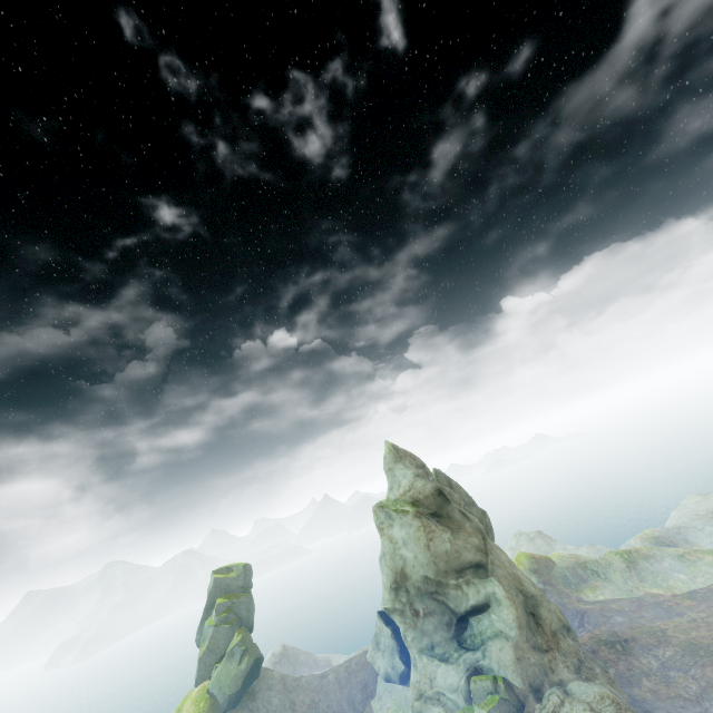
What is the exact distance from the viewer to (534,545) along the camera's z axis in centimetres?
7500

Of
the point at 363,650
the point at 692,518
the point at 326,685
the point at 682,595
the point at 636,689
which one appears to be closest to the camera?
the point at 636,689

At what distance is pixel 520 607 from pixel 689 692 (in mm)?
16027

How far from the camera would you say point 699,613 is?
42500 millimetres

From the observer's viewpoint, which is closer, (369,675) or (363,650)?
(369,675)

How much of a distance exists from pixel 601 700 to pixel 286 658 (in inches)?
2453

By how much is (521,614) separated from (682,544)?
5105cm

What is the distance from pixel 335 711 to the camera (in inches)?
1954

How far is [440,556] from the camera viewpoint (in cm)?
3791

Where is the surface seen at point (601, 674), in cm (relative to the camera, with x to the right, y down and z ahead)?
(2103, 2735, 3066)

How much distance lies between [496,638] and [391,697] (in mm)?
26910

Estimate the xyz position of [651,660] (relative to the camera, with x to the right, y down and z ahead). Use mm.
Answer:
(30686, 31614, 37125)

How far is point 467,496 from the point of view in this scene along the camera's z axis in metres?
53.2

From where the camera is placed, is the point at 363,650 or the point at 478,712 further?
the point at 363,650

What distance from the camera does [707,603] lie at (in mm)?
44375

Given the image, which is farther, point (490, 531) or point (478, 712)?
point (490, 531)

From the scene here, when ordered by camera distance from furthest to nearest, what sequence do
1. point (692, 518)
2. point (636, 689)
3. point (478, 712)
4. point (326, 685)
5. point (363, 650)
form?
point (692, 518) > point (363, 650) > point (326, 685) > point (636, 689) > point (478, 712)

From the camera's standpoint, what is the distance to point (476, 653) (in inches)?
1293

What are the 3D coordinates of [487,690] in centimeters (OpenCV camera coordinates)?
(1069, 2724, 2911)

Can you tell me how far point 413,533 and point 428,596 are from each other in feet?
19.9

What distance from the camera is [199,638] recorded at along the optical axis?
189ft

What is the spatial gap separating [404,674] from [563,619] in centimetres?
2479

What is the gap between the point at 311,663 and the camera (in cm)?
7019
